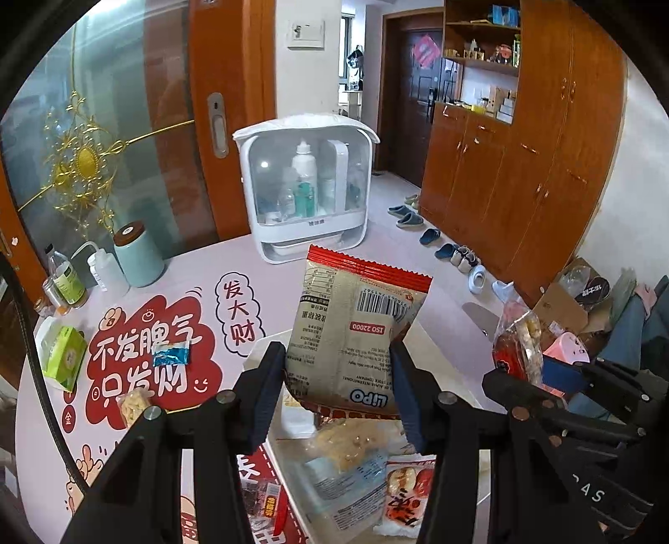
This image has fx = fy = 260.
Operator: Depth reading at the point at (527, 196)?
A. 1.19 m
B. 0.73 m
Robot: A
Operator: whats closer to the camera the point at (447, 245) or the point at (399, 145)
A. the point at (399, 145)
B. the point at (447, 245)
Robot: B
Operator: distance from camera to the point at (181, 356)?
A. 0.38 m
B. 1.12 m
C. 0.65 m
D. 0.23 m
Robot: A
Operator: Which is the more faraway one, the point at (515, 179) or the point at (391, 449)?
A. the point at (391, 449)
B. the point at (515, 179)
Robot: B
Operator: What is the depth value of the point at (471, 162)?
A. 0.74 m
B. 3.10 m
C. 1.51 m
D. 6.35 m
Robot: C
